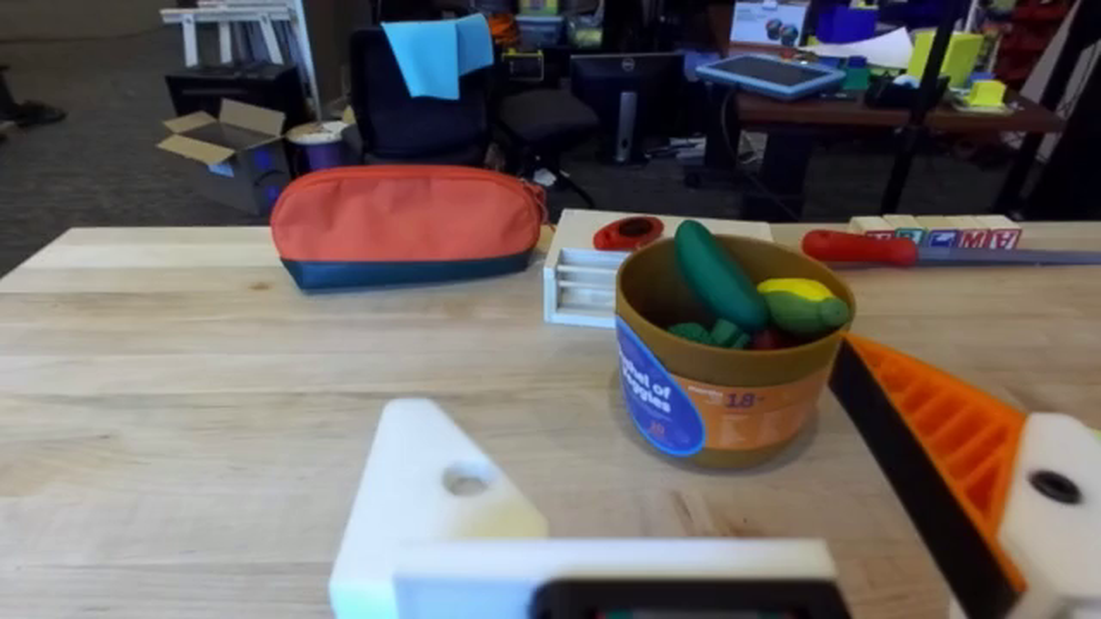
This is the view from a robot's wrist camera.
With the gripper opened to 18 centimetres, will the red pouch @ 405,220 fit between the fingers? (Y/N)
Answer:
Y
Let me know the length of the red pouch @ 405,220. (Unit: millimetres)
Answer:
approx. 239 millimetres
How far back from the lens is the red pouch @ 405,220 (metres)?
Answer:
approx. 0.547 metres
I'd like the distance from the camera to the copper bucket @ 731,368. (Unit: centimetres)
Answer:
approx. 32.8 centimetres
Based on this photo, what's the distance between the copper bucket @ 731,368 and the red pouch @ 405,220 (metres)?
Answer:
approx. 0.330 metres
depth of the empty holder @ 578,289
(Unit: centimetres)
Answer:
approx. 51.5 centimetres
